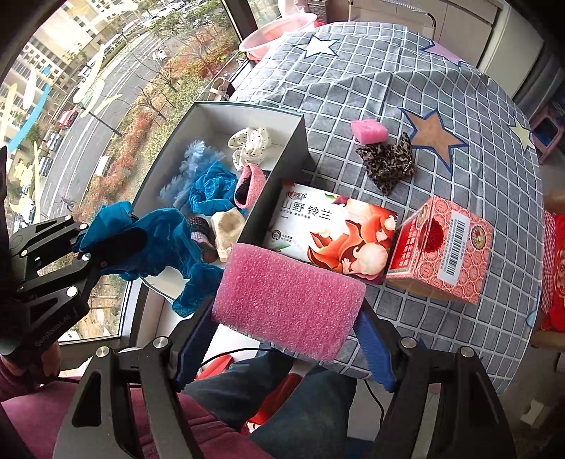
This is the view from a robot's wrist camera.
(1) camera to the pink foam block near (288, 297) distance pls
In cm, please. Leave out the unit.
Solution: 9.8
(2) i need the depth for the open white box near (286, 159)
In cm, please. Leave out the unit.
Solution: 26.2
(3) When you look at this picture and think about how far things are from the camera, which would you say is nearer, the bench near (406, 88) or the flat printed carton near (332, 230)?
Solution: flat printed carton
(4) How far off is the point at (393, 288) from whoever took this picture? In cm, please. Leave out the unit.
Solution: 28.3
(5) Find out if the leopard-print cloth near (388, 164) is farther than 70 cm from the camera
Solution: nope
(6) What's the depth of the small pink sponge near (369, 131) in this frame? In cm, please. Leave out the unit.
Solution: 27.3
